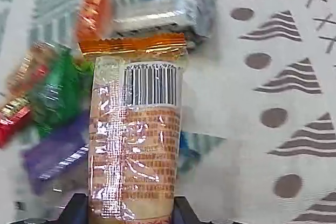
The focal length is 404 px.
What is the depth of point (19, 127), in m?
0.311
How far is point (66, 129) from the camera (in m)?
0.271
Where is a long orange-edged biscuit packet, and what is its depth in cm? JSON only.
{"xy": [135, 141], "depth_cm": 14.0}
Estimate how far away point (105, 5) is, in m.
0.331
